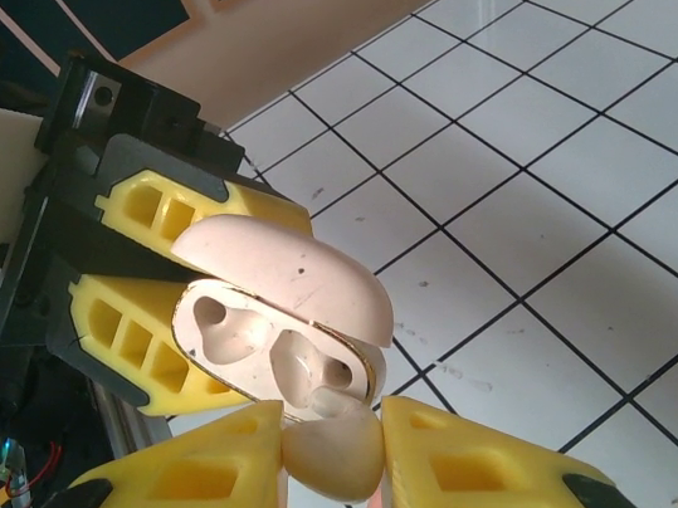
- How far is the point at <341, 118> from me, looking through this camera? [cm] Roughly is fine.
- 59 centimetres
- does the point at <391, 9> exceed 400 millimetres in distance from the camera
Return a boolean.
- True
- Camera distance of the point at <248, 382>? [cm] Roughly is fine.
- 11 centimetres
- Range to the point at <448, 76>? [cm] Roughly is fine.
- 58 centimetres
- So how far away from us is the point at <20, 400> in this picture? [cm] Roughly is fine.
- 36 centimetres
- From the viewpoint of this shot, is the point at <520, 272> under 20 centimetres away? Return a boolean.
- False
